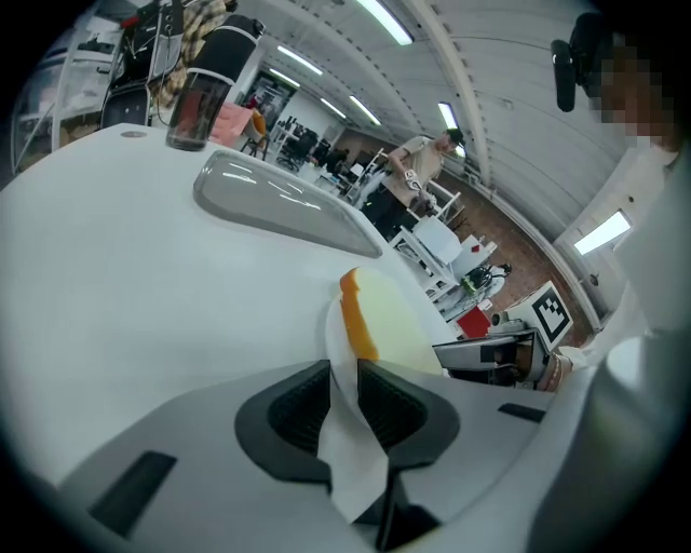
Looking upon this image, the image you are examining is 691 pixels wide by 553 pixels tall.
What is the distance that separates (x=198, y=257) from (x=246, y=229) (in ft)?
0.22

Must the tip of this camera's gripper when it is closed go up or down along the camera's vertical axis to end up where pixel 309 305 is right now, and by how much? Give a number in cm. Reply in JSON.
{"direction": "up", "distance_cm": 2.7}

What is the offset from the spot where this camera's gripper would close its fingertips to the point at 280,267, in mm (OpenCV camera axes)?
(-73, -64, 49)

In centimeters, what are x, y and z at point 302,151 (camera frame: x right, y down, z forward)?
(-110.7, -339.5, 369.2)

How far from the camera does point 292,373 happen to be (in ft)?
0.26

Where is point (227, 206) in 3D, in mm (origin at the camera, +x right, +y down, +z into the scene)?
(-134, -82, 156)

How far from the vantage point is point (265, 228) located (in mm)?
180

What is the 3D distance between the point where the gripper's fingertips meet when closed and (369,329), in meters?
0.02

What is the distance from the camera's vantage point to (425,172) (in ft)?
4.47

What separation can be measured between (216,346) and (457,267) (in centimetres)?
343.6

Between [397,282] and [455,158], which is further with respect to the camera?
[455,158]

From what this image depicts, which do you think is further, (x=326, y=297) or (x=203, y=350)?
(x=326, y=297)

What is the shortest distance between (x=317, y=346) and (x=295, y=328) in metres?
0.02

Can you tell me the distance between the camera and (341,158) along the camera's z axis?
4257 millimetres

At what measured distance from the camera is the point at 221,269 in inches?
4.53

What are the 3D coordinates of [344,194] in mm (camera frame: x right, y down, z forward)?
(24, -2204, 4070)

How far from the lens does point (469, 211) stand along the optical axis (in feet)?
9.79

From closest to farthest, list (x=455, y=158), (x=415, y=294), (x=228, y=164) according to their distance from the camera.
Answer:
(x=228, y=164), (x=415, y=294), (x=455, y=158)

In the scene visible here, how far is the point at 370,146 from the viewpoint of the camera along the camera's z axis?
4350mm

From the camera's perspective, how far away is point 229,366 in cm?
7.9

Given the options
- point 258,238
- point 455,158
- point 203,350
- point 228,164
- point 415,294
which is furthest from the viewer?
point 455,158

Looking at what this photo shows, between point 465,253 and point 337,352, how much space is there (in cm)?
341.6

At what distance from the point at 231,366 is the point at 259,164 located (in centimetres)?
42.0

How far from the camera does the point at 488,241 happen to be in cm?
272.0

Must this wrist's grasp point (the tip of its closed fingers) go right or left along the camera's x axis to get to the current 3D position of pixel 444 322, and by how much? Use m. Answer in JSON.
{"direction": "right", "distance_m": 0.265}

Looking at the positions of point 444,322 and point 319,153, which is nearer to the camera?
point 444,322

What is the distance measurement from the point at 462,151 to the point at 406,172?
2140mm
